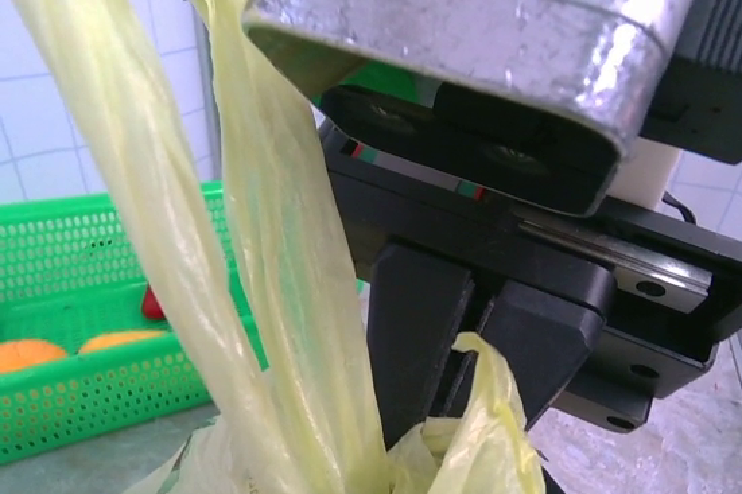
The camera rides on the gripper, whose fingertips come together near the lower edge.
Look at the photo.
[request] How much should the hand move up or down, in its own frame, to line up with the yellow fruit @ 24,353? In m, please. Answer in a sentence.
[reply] The up/down offset of the yellow fruit @ 24,353 from the tool axis, in gripper coordinates, is 0.126 metres down.
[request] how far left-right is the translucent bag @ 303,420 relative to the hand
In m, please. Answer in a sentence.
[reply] The side offset from the fingertips to the translucent bag @ 303,420 works out to 0.020 metres to the left.
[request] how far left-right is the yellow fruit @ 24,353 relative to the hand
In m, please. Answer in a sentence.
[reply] The side offset from the fingertips to the yellow fruit @ 24,353 works out to 0.282 metres to the left.
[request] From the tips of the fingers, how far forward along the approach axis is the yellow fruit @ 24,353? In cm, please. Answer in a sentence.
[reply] Only counting the approach direction, the yellow fruit @ 24,353 is forward of the fingertip plane by 23.2 centimetres.
